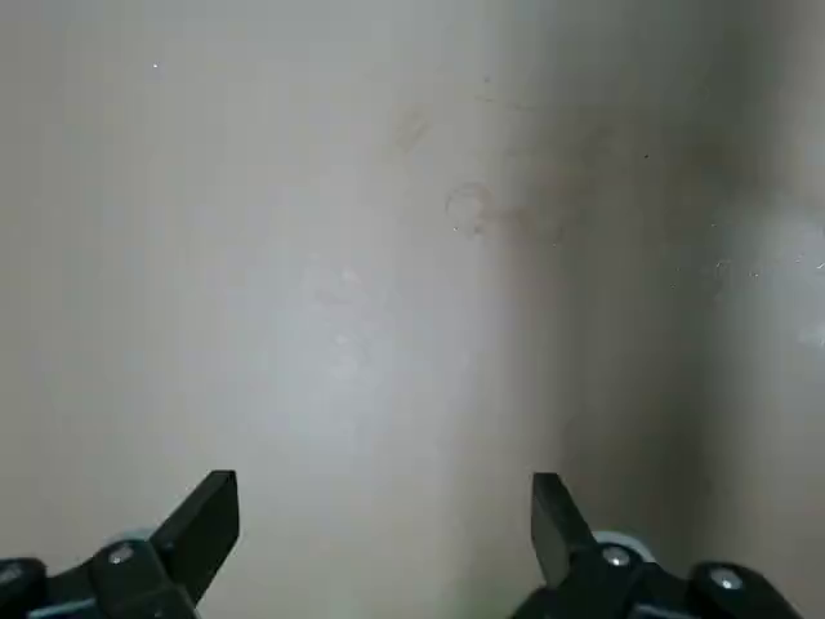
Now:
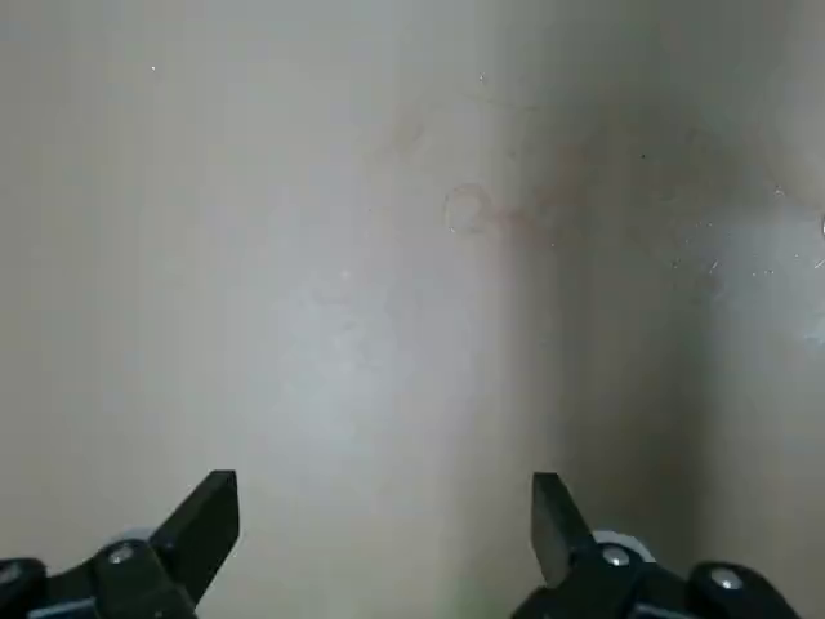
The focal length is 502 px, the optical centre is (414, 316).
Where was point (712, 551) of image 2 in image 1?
[715, 551]
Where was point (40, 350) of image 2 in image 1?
[39, 348]
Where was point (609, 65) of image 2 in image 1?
[611, 65]
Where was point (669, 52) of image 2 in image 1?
[672, 53]
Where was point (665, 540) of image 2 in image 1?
[666, 541]
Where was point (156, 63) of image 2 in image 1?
[158, 61]
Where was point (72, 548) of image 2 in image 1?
[71, 548]
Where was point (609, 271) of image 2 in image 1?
[610, 272]
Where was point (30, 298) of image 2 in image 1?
[29, 296]
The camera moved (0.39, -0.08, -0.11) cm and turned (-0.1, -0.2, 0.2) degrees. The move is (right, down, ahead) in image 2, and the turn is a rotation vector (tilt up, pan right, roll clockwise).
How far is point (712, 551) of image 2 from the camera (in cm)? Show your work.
In image 1: (715, 551)
Lens distortion: small
With the camera's turn undone = (715, 551) rotated by (0.1, 0.2, -0.2) degrees = (718, 549)
Disparity in x = 718 − 712 = 6 px, too small to triangulate
Estimated depth ≈ 61.4 cm
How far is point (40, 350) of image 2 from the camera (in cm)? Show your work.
In image 1: (39, 348)
Lens distortion: small
With the camera's turn undone = (39, 348) rotated by (0.1, 0.2, -0.2) degrees = (42, 348)
Disparity in x = 42 − 40 = 2 px, too small to triangulate
Estimated depth ≈ 61.6 cm
